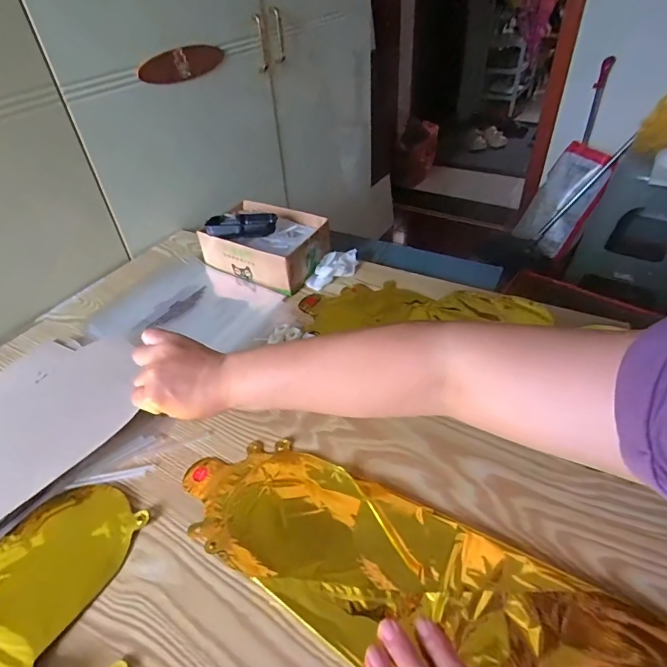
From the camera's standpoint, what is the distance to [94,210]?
0.68m

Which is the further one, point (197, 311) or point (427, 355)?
point (197, 311)

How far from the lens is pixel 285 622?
0.34 meters

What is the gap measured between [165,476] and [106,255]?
47.1 cm

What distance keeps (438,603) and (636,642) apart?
13.3cm

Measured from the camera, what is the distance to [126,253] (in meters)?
0.75

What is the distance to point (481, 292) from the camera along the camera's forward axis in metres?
0.63

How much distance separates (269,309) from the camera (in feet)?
2.07

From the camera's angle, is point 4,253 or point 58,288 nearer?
point 4,253

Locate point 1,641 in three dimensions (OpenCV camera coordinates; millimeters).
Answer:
(-257, 237, 334)

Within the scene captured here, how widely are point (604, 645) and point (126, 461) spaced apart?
43.0 centimetres

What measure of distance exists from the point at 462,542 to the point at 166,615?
0.807ft

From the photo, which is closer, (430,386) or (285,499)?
(430,386)

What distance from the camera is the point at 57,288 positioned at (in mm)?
669

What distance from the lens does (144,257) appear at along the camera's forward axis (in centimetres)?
76.2

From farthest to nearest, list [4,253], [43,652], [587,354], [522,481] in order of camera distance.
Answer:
[4,253]
[522,481]
[43,652]
[587,354]

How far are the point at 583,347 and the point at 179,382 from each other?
12.80 inches

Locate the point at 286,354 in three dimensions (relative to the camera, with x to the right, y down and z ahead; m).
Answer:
(-0.043, 0.017, 0.379)

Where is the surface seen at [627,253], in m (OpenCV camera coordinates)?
(1.472, -0.411, 2.170)

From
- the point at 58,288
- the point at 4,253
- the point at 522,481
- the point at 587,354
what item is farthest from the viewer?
the point at 58,288

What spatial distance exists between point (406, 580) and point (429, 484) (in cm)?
8.8

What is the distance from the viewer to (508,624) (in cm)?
32.7

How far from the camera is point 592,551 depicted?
370 millimetres
